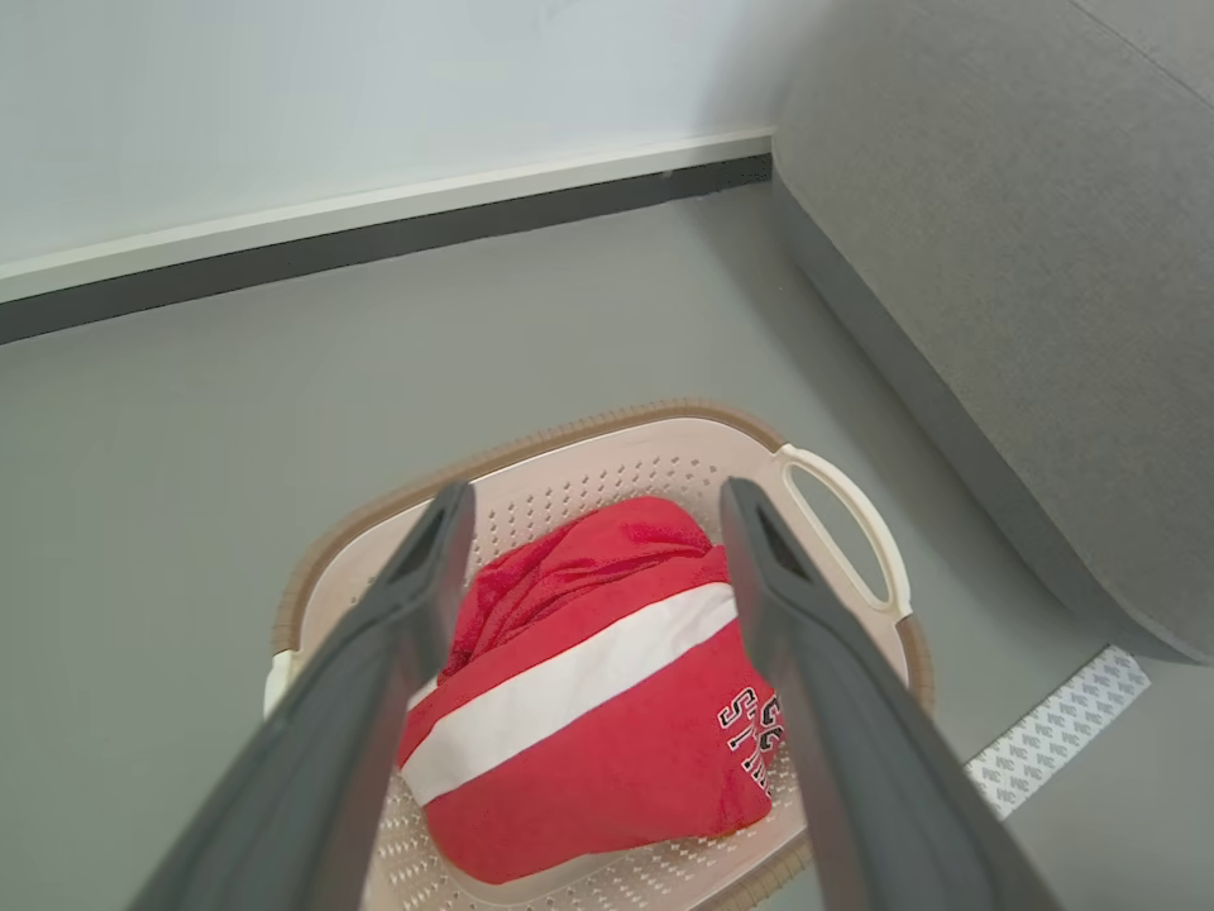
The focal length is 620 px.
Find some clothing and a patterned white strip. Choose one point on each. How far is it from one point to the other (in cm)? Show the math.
Clothing: at (589, 683), depth ≈ 32.4 cm
Patterned white strip: at (1056, 726), depth ≈ 42.7 cm
Gap across the image ≈ 34.1 cm
Depth gap = 42.7 − 32.4 = 10.3 cm
Straight-line distance = √(gap across the image² + depth gap²) = √(34.1² + 10.3²) = 35.6 cm
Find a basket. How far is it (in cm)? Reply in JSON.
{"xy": [613, 463], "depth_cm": 38.0}
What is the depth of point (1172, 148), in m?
0.310
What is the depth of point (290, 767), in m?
0.061
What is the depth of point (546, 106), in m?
0.531
